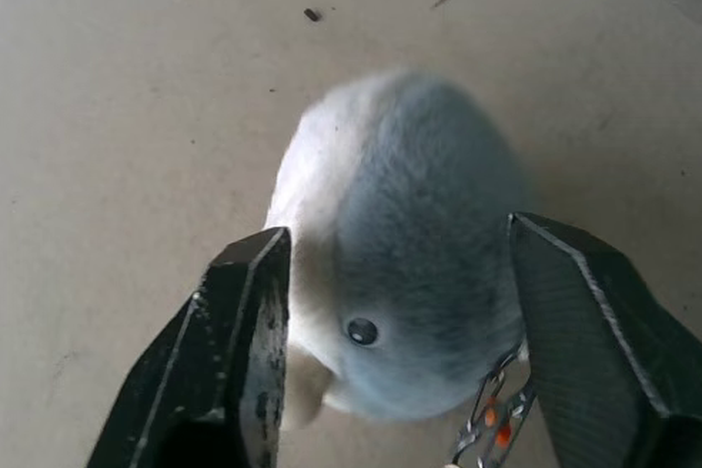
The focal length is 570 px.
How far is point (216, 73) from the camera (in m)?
0.221
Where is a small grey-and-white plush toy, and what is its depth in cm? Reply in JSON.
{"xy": [391, 254], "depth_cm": 10.0}
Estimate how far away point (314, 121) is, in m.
0.114
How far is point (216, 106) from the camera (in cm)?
20.9
